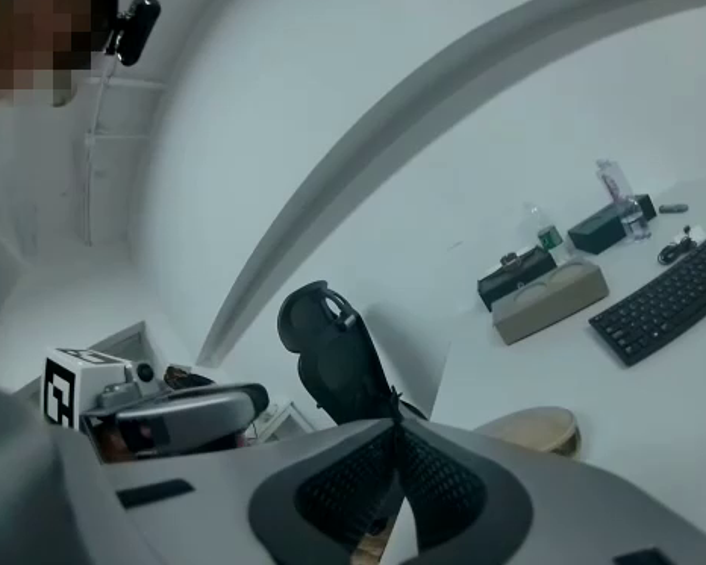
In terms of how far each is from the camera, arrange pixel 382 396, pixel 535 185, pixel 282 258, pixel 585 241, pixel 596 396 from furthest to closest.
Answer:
pixel 282 258 > pixel 382 396 > pixel 535 185 > pixel 585 241 > pixel 596 396

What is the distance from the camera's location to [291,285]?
1165 millimetres

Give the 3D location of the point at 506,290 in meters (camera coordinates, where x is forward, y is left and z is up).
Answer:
(0.571, -0.444, -0.014)

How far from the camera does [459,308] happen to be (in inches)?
30.90

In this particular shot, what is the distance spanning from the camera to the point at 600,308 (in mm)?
263

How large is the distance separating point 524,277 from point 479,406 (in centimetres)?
42.5

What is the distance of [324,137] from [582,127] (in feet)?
2.734

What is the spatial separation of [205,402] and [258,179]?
3.161ft

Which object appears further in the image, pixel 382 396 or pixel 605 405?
pixel 382 396

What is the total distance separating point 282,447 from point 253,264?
3.833ft

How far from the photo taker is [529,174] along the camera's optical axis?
22.18 inches

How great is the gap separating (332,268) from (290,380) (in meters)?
0.882

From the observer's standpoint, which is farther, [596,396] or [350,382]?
[350,382]

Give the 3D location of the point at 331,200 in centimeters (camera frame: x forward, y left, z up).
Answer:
(93.2, 9.4, 33.1)

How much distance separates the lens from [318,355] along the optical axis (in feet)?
1.839

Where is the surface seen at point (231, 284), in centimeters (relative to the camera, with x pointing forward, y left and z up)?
(118.9, 64.3, 0.1)

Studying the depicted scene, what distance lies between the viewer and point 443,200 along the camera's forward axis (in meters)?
0.724

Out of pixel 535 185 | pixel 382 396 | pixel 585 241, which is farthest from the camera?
pixel 382 396

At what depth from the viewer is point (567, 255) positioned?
0.500m

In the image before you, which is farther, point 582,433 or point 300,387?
point 300,387

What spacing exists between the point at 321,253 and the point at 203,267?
2.597 feet

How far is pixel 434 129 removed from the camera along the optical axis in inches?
26.62

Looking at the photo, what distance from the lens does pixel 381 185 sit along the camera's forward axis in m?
0.817
